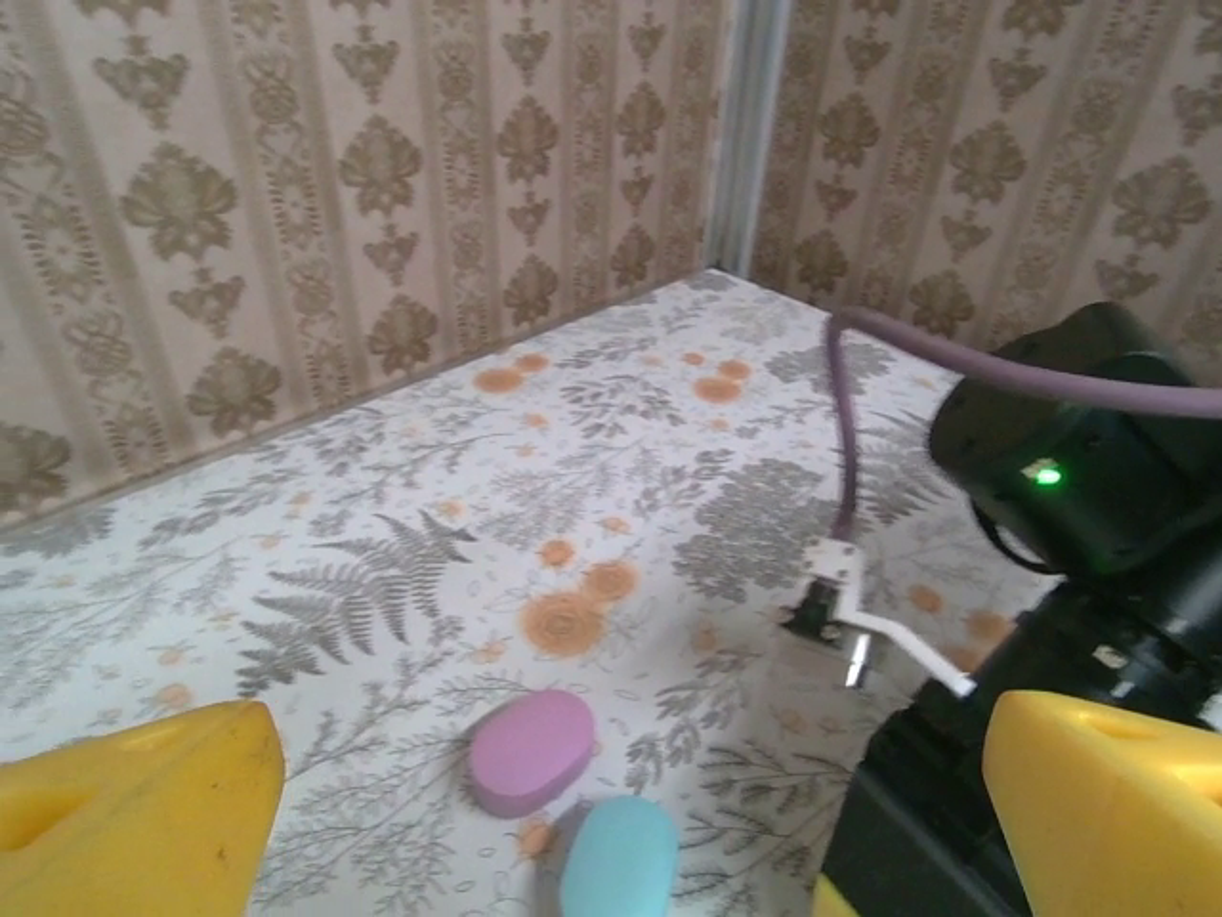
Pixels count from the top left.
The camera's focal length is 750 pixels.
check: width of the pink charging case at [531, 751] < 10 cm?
Yes
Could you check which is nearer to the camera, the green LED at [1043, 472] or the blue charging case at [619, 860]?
The green LED
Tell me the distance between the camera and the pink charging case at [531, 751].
32.0 cm
